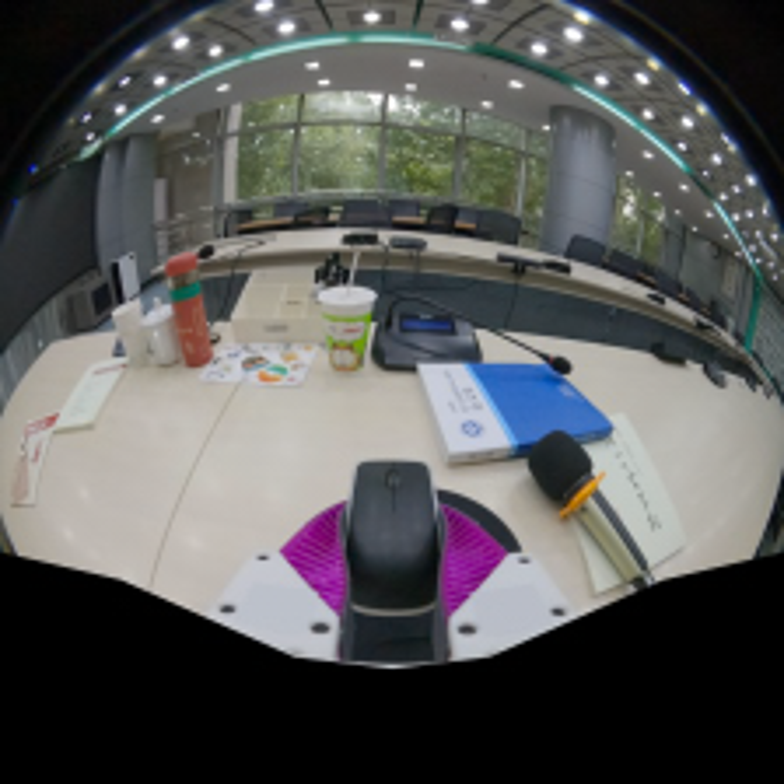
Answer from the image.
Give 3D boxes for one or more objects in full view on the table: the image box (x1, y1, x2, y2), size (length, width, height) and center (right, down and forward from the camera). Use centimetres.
- black round pad: [528, 430, 592, 504], [6.6, 4.9, 7.1], [19.2, 10.0, 31.8] cm

